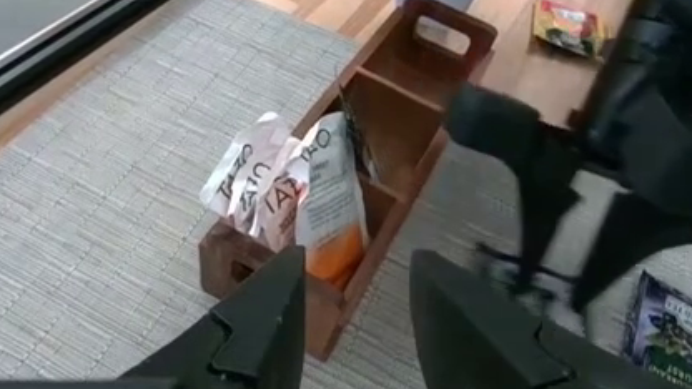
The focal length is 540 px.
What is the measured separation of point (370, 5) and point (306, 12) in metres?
0.060

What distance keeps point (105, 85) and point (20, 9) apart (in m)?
1.598

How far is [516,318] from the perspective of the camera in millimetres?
76

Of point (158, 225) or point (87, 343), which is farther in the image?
point (158, 225)

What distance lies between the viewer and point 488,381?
0.074 m

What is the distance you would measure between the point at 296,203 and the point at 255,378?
194 millimetres

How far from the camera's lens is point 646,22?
264 millimetres

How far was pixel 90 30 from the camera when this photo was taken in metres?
0.373

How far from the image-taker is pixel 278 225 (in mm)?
246

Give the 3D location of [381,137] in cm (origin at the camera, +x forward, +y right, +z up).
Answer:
(37.4, 2.4, 4.0)

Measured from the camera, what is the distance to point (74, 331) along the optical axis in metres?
0.265

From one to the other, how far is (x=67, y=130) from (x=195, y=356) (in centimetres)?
32.2

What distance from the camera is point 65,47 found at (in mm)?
360

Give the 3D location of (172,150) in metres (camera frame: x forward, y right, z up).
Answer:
(0.343, -0.113, 0.028)

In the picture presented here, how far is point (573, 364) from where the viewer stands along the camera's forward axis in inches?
2.54

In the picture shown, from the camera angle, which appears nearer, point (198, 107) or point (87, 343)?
point (87, 343)

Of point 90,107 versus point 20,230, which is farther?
point 90,107
